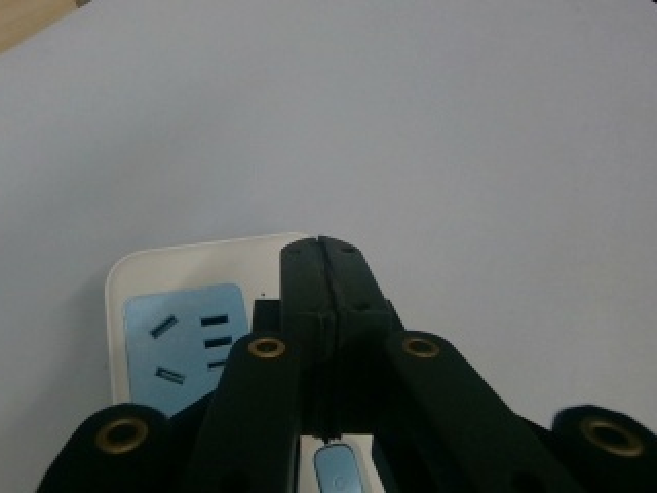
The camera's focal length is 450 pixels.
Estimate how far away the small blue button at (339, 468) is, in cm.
11.5
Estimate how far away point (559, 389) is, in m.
0.171
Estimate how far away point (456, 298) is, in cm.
17.9
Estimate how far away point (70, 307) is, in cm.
15.1
